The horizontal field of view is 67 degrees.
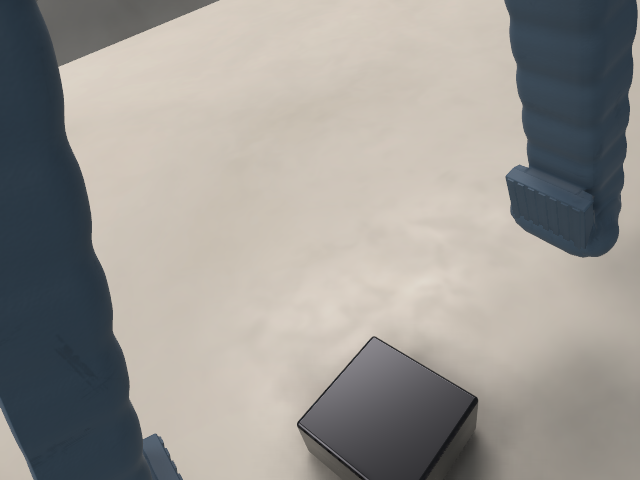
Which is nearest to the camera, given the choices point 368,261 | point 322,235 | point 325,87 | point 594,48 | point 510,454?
point 594,48

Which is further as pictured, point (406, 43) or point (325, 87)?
point (406, 43)

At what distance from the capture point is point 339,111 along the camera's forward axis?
1.578 ft

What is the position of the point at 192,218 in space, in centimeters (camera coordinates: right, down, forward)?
(-10.4, -1.8, 39.9)

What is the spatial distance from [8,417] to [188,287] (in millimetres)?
262

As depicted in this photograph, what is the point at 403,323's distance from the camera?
28.8cm

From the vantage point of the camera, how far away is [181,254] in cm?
36.9

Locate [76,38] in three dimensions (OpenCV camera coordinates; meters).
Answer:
(-1.283, -1.062, 2.564)

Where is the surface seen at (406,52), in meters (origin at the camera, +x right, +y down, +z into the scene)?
(0.098, -0.212, 0.549)

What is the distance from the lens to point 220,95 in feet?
1.822

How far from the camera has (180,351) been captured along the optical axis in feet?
0.994

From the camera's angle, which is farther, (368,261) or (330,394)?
(368,261)

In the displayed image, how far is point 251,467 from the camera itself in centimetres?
24.3

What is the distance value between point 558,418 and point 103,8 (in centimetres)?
296.3

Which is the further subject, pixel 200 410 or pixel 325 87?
pixel 325 87

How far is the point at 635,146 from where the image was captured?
0.365m

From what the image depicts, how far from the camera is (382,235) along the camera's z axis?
13.57 inches

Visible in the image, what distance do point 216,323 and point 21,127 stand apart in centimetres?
26.0

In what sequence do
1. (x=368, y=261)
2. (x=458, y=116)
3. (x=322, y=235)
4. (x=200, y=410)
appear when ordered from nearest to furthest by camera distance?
(x=200, y=410) < (x=368, y=261) < (x=322, y=235) < (x=458, y=116)

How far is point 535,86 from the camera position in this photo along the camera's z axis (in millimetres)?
174

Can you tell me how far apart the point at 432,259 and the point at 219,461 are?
176 millimetres

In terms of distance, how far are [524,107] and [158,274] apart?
271mm

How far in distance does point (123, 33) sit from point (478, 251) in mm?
2890
